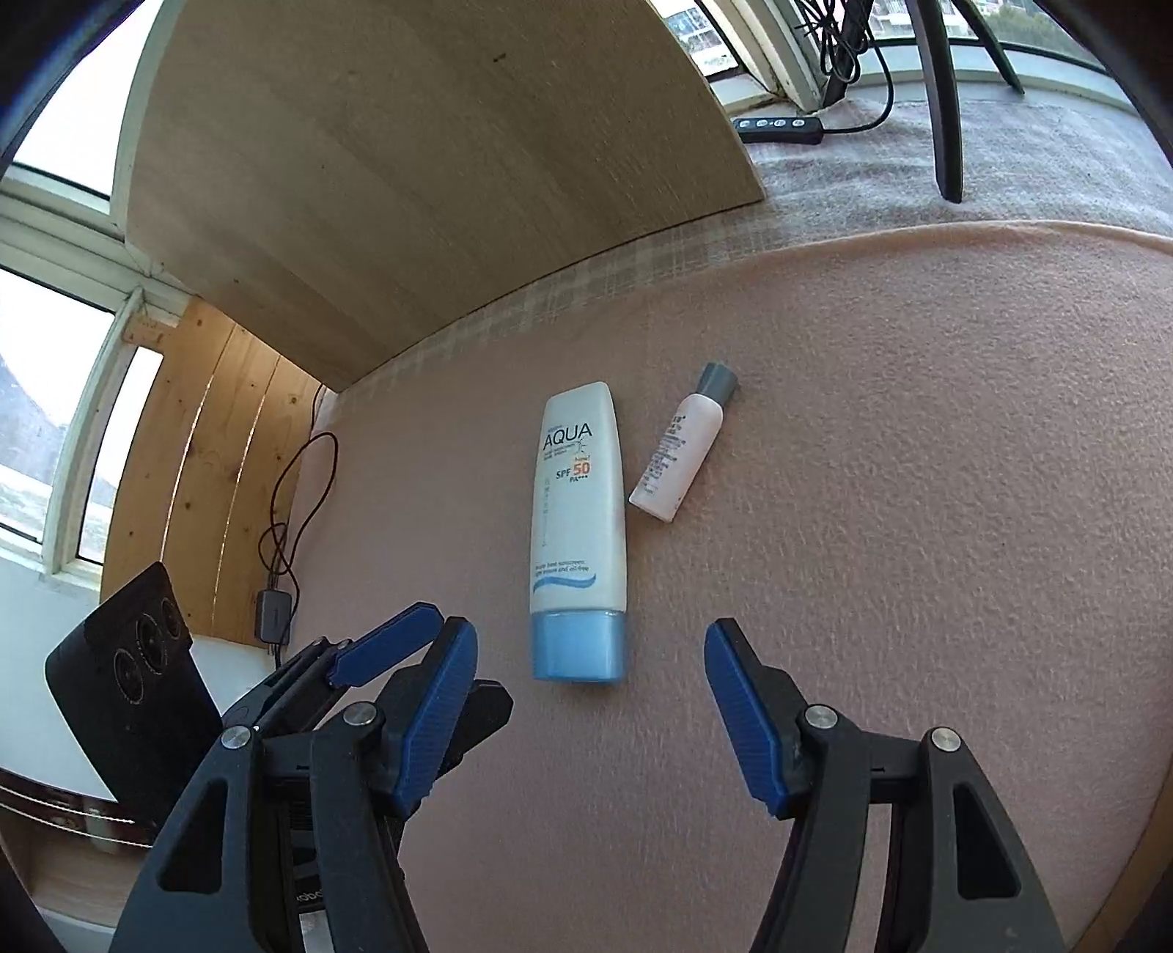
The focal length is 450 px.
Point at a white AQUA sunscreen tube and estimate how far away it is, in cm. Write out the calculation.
Position in the image: (580, 544)
Opposite edges: (531, 531), (624, 531)
Span in the image = 624 - 531 = 93 px
True span: about 4.3 cm
Depth = focal length * true span / span in the image = 450 * 4.3 / 93 = 20.8 cm
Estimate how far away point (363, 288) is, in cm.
34.2
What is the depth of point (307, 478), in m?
0.53
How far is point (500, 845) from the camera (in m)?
0.20
